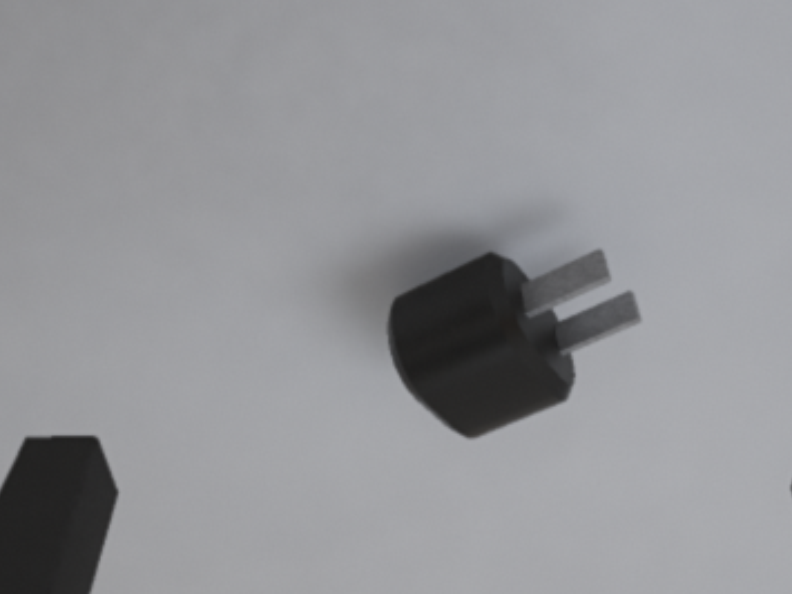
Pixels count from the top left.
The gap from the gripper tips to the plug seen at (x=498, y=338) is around 4.4 cm.
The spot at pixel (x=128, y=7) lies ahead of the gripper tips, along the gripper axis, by 5.0 cm.
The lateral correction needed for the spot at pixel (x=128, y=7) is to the left.
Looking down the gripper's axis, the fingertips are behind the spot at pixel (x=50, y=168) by 5.2 cm.
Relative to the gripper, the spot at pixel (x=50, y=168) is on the left.
